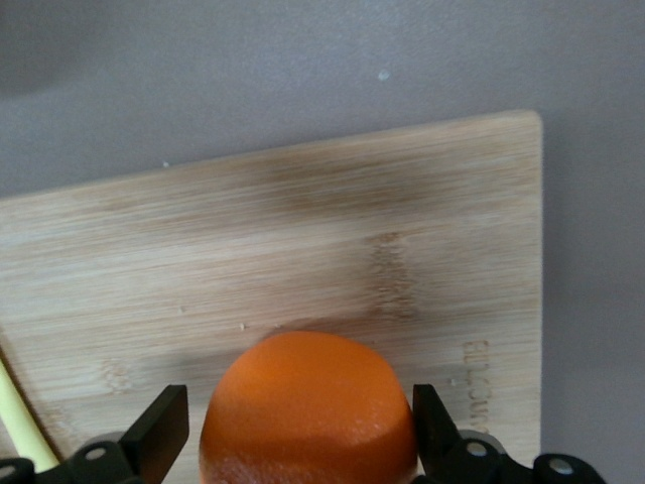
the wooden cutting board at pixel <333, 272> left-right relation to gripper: Right
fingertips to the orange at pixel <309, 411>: 5.0 cm
